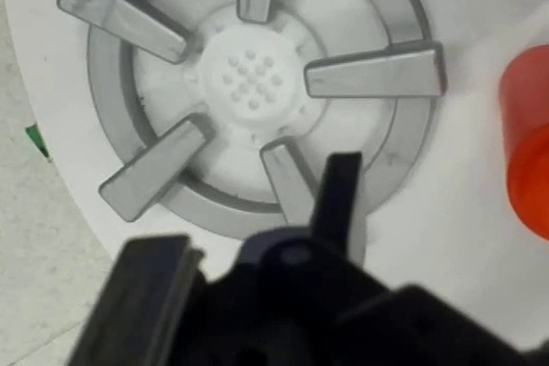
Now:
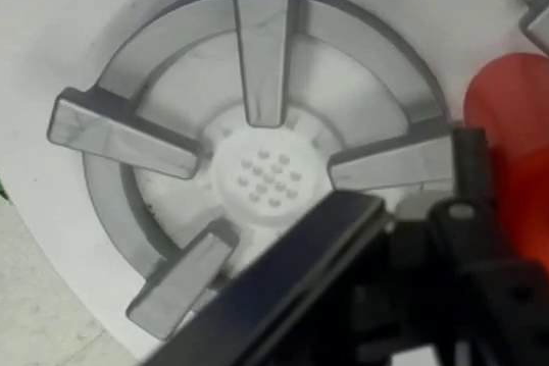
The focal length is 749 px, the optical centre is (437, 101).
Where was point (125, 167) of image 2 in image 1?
[123, 47]
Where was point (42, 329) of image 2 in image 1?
[54, 290]
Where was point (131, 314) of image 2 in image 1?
[104, 190]
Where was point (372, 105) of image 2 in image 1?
[359, 22]
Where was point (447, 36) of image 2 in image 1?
out of view
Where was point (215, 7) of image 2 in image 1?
out of view
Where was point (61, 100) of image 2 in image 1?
out of view
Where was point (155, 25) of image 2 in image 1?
out of view
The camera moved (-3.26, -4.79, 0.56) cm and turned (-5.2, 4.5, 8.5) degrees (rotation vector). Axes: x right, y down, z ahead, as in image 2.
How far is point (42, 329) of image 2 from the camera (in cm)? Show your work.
Same point in image 1: (54, 290)
Lens distortion: small
With the camera's turn undone = (54, 290) rotated by (5.2, -4.5, -8.5) degrees = (15, 285)
Disparity in y = 285 - 329 = -44 px
Pixels from centre = 285 - 101 = 184 px
Depth = (focal length * move down - pixels from centre * move ahead) / disparity = (749 * (-4.79) - 184 * 0.56) / (-44) = (-3587.71 - 103.04) / (-44) = -3690.75 / (-44) = 83.9 cm
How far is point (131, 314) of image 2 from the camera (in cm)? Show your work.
Same point in image 1: (104, 190)
Lens distortion: small
With the camera's turn undone = (104, 190) rotated by (5.2, -4.5, -8.5) degrees = (47, 178)
Disparity in y = 178 - 314 = -136 px
Pixels from centre = 178 - 101 = 77 px
Depth = (focal length * move down - pixels from centre * move ahead) / disparity = (749 * (-4.79) - 77 * 0.56) / (-136) = (-3587.71 - 43.12) / (-136) = -3630.83 / (-136) = 26.7 cm
